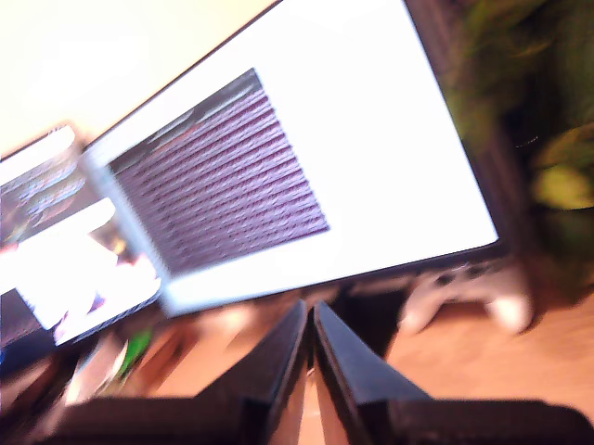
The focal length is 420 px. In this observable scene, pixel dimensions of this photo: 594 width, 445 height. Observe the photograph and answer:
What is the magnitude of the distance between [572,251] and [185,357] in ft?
2.261

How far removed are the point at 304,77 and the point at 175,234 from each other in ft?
1.102

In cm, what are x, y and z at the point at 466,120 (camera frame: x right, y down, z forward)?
(15.1, -9.4, 39.0)

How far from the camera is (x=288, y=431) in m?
0.094

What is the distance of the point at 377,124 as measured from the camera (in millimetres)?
422

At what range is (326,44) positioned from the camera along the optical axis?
0.414 m

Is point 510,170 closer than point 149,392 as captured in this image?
Yes

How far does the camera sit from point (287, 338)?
0.103 meters

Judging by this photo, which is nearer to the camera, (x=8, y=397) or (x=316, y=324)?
(x=316, y=324)

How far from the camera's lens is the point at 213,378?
0.709 meters

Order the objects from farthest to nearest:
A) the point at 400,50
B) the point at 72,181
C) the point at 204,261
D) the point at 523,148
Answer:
the point at 72,181 > the point at 204,261 > the point at 523,148 > the point at 400,50

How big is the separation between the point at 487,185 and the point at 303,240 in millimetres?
224

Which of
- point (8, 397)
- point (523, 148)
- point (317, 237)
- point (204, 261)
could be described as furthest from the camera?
point (8, 397)

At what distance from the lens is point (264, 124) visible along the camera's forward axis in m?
0.487

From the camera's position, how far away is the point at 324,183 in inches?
18.91

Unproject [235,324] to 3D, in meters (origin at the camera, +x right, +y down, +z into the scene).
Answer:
(-0.136, 0.208, 0.854)

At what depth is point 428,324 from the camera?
21.81 inches

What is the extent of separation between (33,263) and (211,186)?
446 millimetres

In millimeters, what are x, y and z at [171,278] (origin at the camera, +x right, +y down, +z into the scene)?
(-220, 94, 709)

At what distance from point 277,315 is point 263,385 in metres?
0.728

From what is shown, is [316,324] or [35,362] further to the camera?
[35,362]

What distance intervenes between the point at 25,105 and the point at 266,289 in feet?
1.776

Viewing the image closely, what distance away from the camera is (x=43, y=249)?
776 mm
